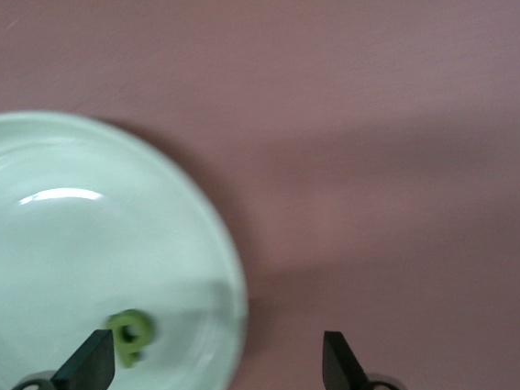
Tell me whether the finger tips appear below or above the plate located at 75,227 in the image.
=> The finger tips appear below the plate located at 75,227 in the image.
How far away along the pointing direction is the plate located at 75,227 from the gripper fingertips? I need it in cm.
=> 3.8 centimetres from the fingertips.
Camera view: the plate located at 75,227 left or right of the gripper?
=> The plate located at 75,227? left.
